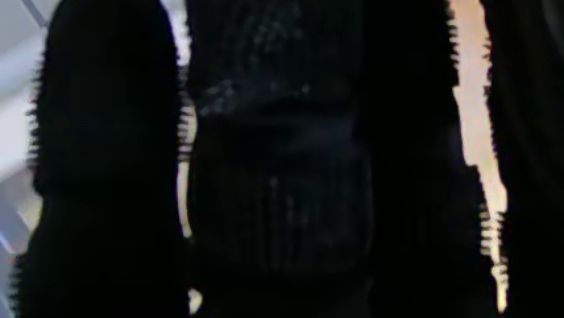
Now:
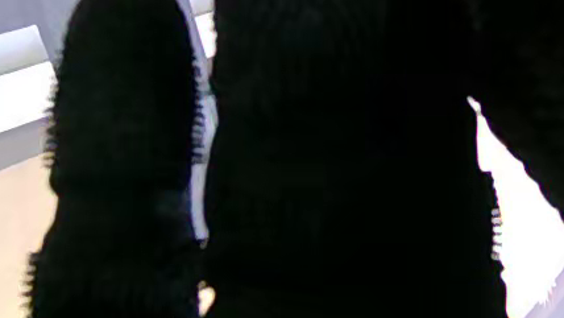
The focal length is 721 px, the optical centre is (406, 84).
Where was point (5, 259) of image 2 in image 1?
hidden
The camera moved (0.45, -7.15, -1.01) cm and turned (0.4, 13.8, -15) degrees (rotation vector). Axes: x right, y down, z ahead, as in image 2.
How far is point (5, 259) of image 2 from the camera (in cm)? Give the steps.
Same point in image 1: hidden, so can't triangulate
Depth ≈ 34.7 cm
